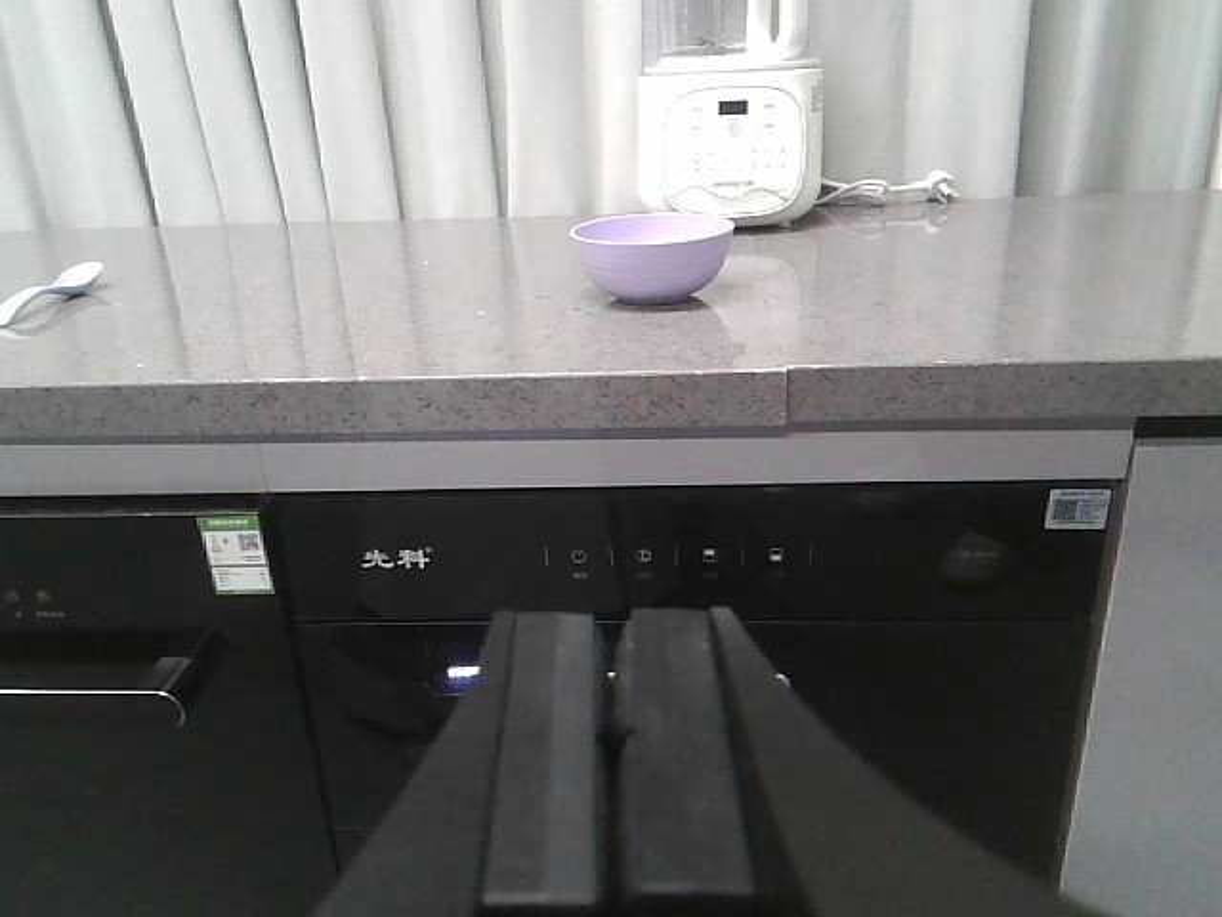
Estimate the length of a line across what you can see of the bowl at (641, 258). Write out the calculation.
Physical size ≈ 11.6 cm
Edges: (579, 258), (724, 258)
Apparent size = 724 - 579 = 145 px
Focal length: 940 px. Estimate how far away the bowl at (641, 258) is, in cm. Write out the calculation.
Distance = focal length · physical size / apparent size = 940 · 11.6 / 145 = 75.2 cm
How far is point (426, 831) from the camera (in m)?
0.076
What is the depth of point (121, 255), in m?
1.104
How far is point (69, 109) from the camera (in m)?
1.236
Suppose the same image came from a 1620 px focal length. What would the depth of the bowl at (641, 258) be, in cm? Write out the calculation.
Distance = focal length · physical size / apparent size = 1620 · 11.6 / 145 = 129.6 cm
